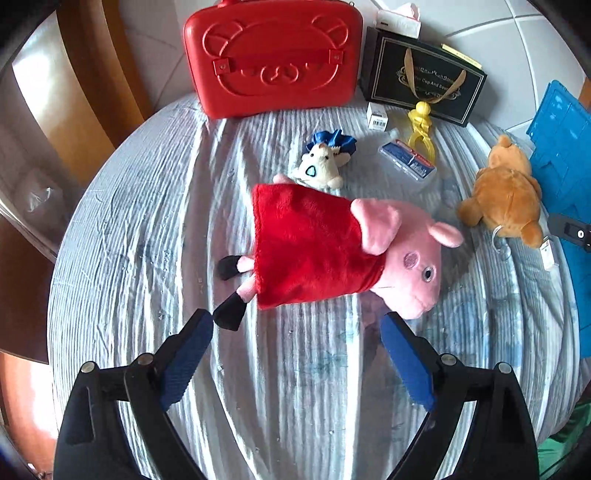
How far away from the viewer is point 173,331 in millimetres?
209

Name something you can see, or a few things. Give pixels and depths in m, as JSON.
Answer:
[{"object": "red dress", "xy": [332, 251], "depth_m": 0.161}]

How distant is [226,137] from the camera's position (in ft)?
1.139

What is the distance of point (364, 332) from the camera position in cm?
20.9

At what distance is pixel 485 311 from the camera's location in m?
0.208

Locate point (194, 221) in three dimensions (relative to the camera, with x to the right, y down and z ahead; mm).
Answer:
(-126, -35, 265)

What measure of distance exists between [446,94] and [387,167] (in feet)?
0.976

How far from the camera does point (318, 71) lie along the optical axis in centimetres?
29.5

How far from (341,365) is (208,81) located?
1.425 feet

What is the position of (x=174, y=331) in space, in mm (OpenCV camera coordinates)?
(-130, 88, 209)

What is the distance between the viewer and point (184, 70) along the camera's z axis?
42.1 cm

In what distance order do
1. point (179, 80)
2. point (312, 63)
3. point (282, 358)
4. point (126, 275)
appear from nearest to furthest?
point (282, 358), point (126, 275), point (312, 63), point (179, 80)

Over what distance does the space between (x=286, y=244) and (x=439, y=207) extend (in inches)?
9.96

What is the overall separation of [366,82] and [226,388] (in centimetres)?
59.3

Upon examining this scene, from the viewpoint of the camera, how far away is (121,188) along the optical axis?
1.016 feet

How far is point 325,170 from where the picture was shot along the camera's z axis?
0.860ft

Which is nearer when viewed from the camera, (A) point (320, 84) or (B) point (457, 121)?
(A) point (320, 84)

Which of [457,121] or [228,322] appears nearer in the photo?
[228,322]
